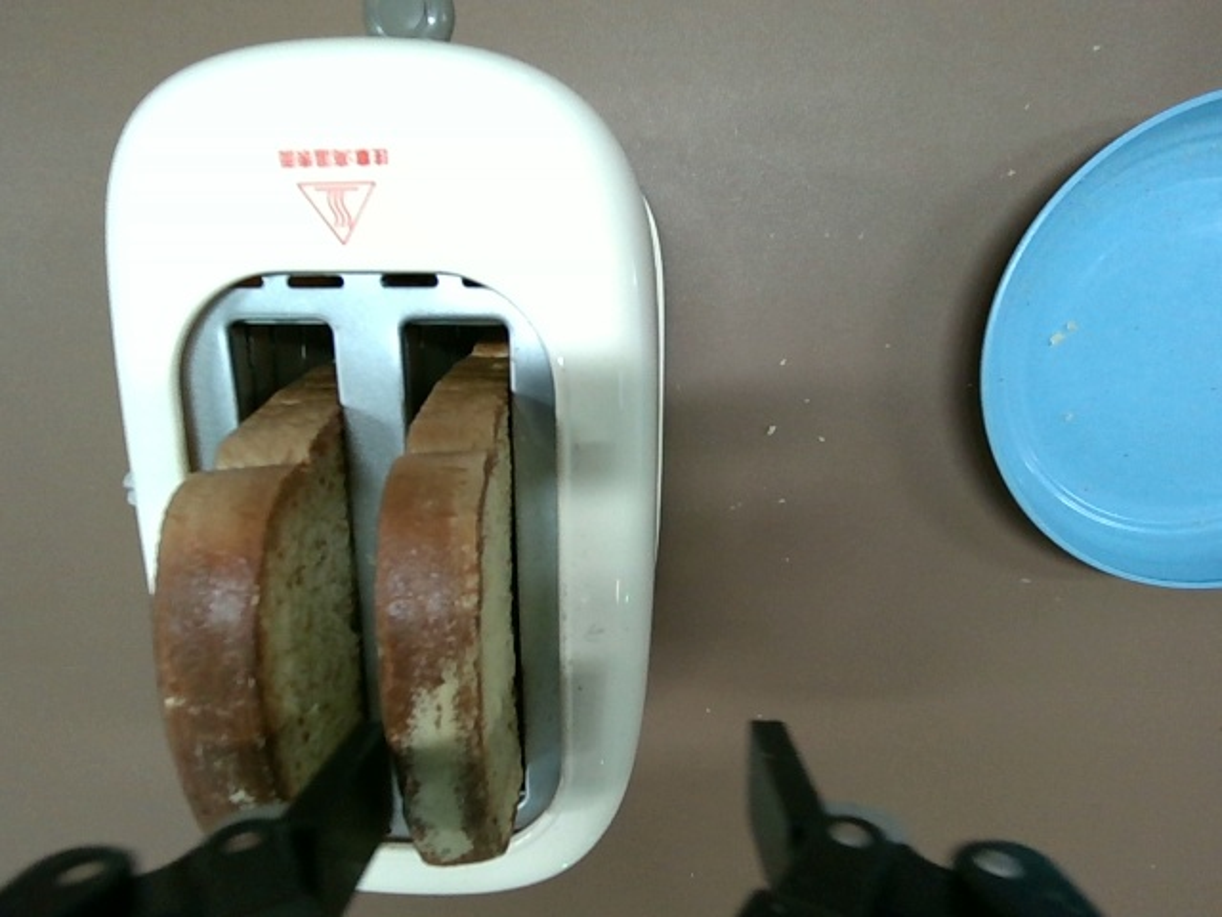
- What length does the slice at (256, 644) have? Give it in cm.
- 7.7 cm end to end.
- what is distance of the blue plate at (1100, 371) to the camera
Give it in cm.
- It's about 30.9 cm away.
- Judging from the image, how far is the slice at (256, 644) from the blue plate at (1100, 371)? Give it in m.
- roughly 0.329 m
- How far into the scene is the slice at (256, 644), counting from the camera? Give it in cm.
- Around 13.5 cm.
